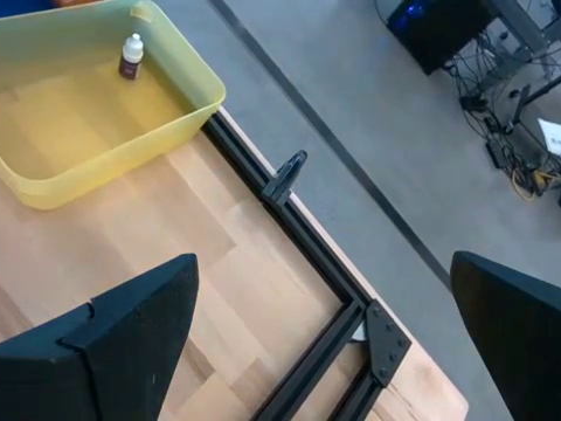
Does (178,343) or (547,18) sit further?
(547,18)

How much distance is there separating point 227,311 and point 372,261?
4.167 feet

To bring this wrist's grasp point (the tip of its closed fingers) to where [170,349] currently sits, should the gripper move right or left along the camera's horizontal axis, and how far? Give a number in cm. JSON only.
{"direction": "left", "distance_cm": 4.1}

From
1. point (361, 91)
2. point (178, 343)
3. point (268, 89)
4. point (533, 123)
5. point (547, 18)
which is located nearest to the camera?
point (178, 343)

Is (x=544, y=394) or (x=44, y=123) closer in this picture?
(x=544, y=394)

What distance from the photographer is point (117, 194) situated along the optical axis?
330 millimetres

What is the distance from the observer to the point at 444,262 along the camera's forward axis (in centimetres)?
171.9

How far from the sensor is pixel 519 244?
205.5 cm

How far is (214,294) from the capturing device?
13.07 inches

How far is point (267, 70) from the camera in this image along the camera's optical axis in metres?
1.720

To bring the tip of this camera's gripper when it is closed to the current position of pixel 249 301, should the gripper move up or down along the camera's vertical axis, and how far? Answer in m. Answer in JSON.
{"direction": "down", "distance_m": 0.063}

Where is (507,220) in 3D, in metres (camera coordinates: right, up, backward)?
(1.301, -0.057, -2.105)

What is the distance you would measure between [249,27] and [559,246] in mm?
2192

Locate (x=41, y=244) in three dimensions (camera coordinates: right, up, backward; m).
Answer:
(-0.177, -0.026, -0.288)

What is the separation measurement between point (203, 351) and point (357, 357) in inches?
5.69

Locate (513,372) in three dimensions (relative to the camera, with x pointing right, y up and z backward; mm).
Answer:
(51, -35, -80)

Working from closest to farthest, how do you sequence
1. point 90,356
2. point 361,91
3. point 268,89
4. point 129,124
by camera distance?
point 90,356, point 129,124, point 268,89, point 361,91

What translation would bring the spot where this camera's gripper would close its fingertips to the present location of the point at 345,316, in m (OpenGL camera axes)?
(0.047, -0.083, -0.254)

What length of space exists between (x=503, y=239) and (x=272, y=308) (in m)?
2.053

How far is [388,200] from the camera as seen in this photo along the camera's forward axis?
5.669 feet

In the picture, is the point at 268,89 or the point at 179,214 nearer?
the point at 179,214

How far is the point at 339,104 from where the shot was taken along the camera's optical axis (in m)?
1.856

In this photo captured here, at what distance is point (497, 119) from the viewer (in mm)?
2462

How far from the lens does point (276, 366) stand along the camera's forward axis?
329mm

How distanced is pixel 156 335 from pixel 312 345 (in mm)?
288

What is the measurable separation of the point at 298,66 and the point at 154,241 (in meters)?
1.683

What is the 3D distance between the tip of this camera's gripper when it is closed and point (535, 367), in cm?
5.2
